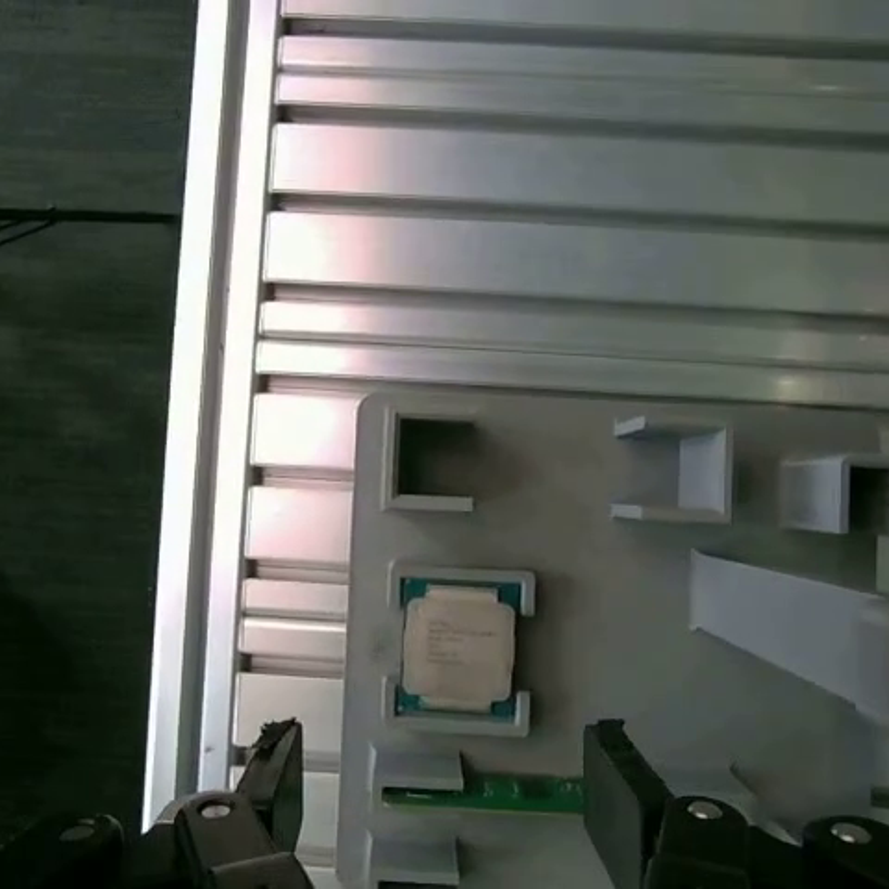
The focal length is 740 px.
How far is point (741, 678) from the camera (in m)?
0.300
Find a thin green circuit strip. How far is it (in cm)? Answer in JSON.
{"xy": [534, 795], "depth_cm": 28.3}
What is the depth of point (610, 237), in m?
0.315
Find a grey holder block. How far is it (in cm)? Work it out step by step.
Position in the image: (686, 454)
Endpoints: (670, 522), (675, 418)
Size in pixels = √((675 - 670)² + (522 - 418)²) = 104 px
Physical size ≈ 3.8 cm
Depth = focal length · physical size / size in pixels = 740 · 3.8 / 104 = 27.0 cm
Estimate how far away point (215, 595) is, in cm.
31.3
